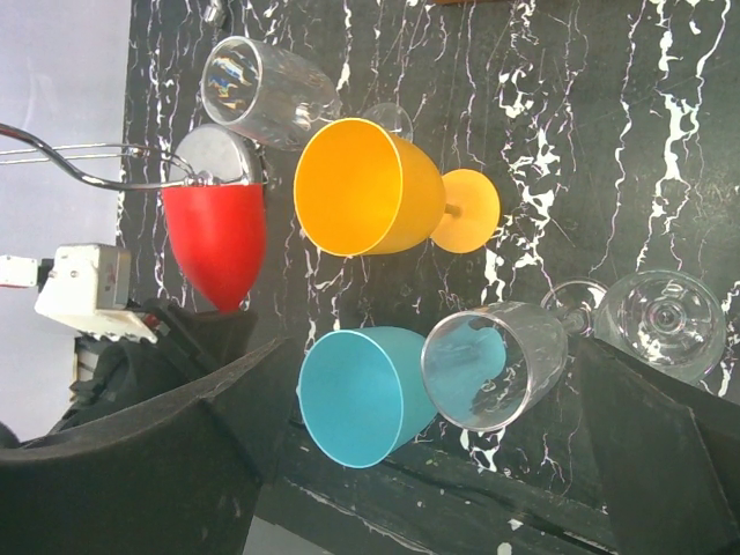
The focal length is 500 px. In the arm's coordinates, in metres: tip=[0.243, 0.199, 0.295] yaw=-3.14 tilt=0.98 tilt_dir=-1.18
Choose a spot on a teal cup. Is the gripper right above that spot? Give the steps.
Teal cup: pixel (368, 409)
Where the gripper would land: (606, 304)
Error right in the picture ≈ -0.138 m
Error up in the picture ≈ -0.071 m
Picture right, in the arm's axes = (cos(yaw), sin(yaw)) = (cos(-3.14), sin(-3.14)) = (-1.000, -0.002)
Picture up, in the arm's axes = (-sin(yaw), cos(yaw)) = (0.002, -1.000)
Move = error right × picture right + error up × picture up = -0.138 × (-1.000, -0.002) + (-0.071) × (0.002, -1.000) = (0.138, 0.071) m
New position = tip + move = (0.243, 0.199) + (0.138, 0.071) = (0.381, 0.270) m
Distance to move = √(0.138² + 0.071²) = 0.155 m
Lined up (within 0.02 m)? 0.155 ≥ 0.02, so no
